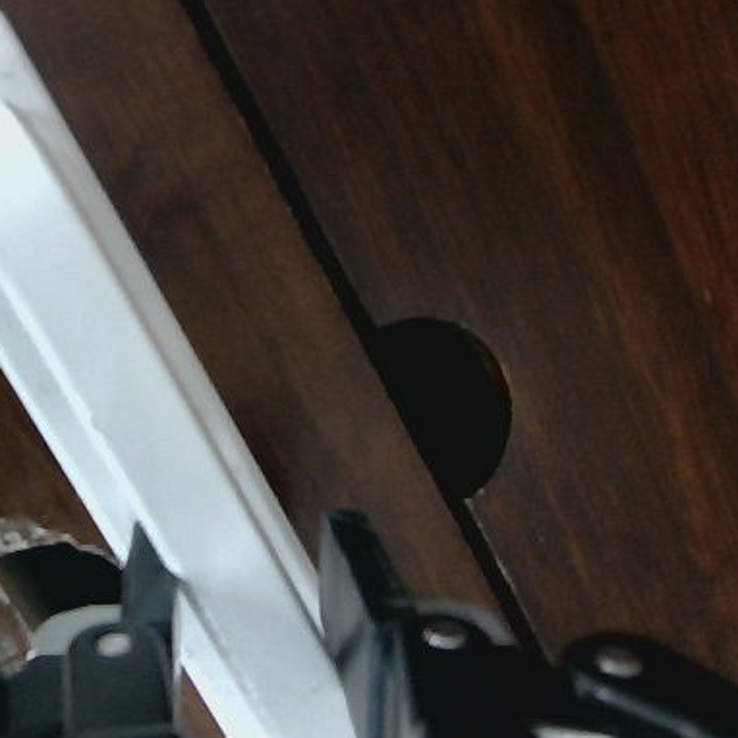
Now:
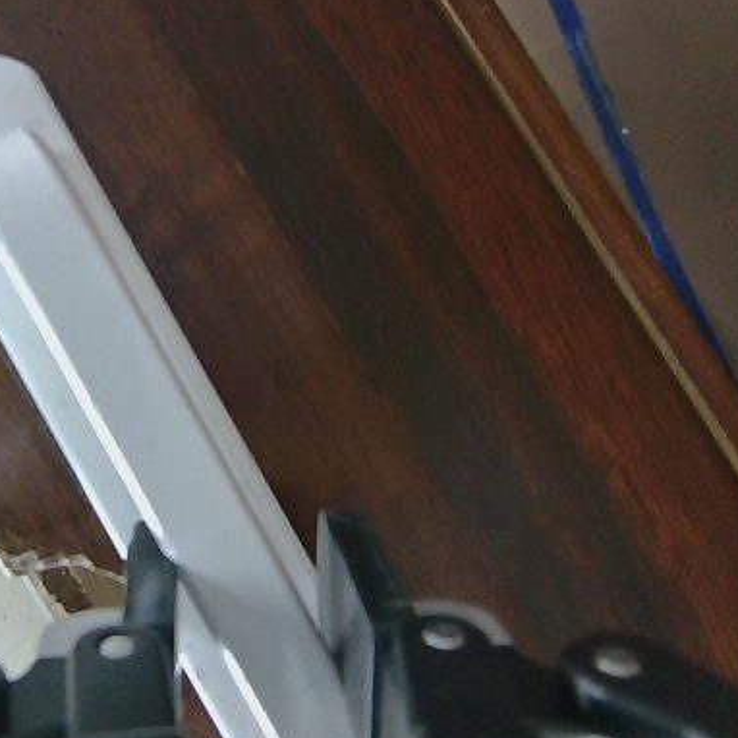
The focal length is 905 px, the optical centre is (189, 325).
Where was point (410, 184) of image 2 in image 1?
[577, 62]
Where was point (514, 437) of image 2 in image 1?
[674, 448]
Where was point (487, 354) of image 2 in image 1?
[654, 329]
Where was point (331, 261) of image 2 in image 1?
[450, 178]
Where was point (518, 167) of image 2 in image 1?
[732, 47]
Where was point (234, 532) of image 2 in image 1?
moved
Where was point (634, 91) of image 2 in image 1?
out of view
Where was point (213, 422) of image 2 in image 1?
moved
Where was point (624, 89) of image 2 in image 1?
out of view
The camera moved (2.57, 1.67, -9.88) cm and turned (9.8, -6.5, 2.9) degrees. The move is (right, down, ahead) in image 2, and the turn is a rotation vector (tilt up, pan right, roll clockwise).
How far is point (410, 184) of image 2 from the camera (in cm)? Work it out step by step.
Match in image 1: (577, 62)
Lens distortion: small
Corrected for the turn = (577, 62) rotated by (-9.8, 6.5, -2.9) degrees = (678, 192)
Disparity in x = 678 - 410 = 268 px
Pixels from centre = 678 - 189 = 489 px
Depth = (focal length * move right - pixels from centre * move ahead) / disparity = (905 * 2.57 - 489 * (-9.88)) / 268 = (2325.85 - (-4831.32)) / 268 = 7157.17 / 268 = 26.7 cm
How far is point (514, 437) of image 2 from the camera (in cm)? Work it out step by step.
Match in image 1: (674, 448)
Lens distortion: small
Corrected for the turn = (674, 448) rotated by (-9.8, 6.5, -2.9) degrees = (849, 596)
Disparity in x = 849 - 514 = 335 px
Pixels from centre = 849 - 189 = 660 px
Depth = (focal length * move right - pixels from centre * move ahead) / disparity = (905 * 2.57 - 660 * (-9.88)) / 335 = (2325.85 - (-6520.8)) / 335 = 8846.65 / 335 = 26.4 cm
